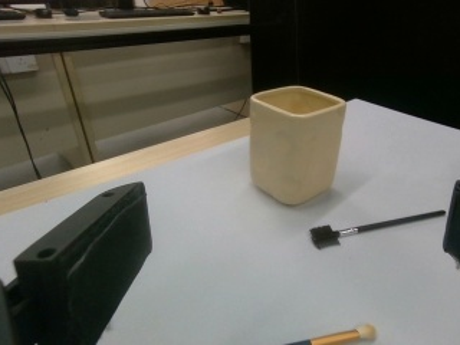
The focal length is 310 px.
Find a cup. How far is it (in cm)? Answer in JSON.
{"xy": [312, 124], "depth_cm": 29.8}
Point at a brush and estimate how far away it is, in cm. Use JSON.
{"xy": [324, 236], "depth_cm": 30.4}
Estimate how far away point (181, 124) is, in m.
1.703
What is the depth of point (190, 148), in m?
0.511
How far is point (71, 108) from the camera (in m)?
1.295
